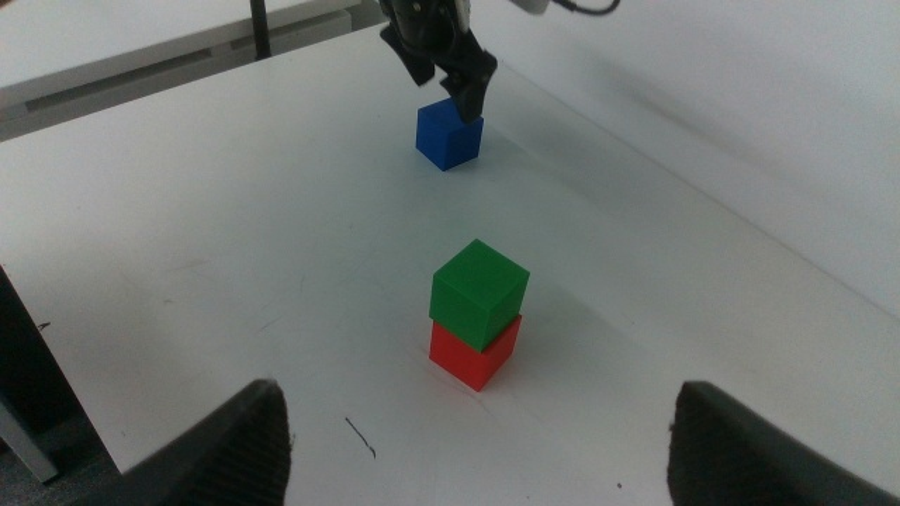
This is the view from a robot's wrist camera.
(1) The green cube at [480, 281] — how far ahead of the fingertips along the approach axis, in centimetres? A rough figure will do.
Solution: 31
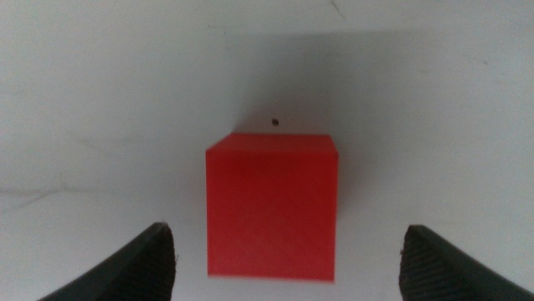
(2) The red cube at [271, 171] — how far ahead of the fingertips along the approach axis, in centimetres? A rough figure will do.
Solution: 3
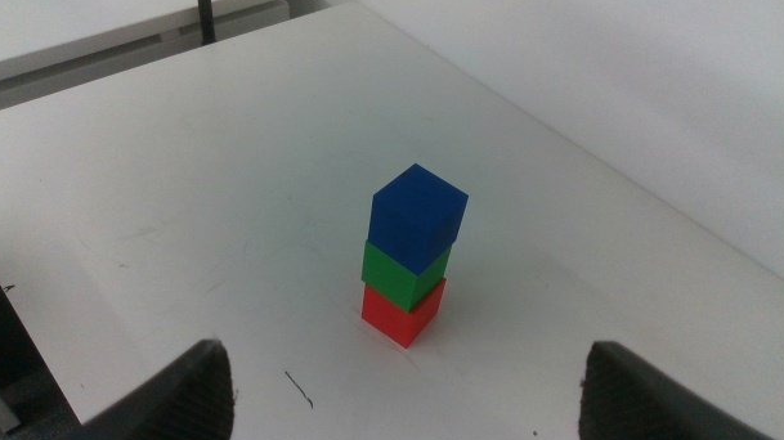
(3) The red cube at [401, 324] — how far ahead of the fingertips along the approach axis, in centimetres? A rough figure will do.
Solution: 32
